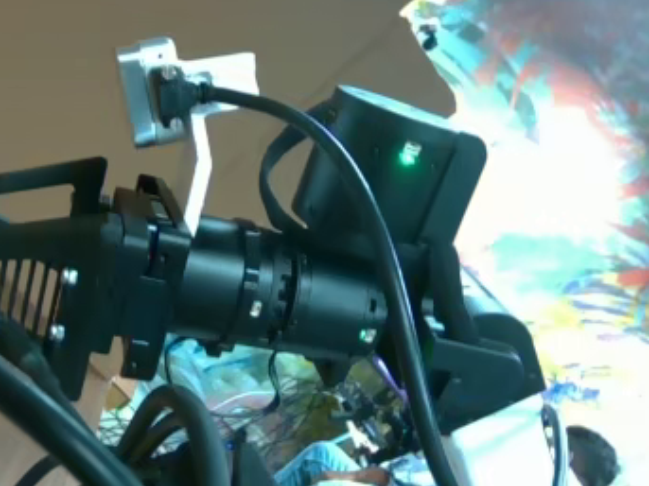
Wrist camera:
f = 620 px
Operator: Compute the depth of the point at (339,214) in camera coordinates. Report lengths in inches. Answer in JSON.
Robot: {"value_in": 10.7}
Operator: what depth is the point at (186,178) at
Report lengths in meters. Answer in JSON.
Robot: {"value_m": 0.253}
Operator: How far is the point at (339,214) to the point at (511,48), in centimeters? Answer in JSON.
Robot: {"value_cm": 238.3}
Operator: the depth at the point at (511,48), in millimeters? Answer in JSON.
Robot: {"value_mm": 2443}
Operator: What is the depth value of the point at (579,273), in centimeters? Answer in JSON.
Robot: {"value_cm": 277.4}
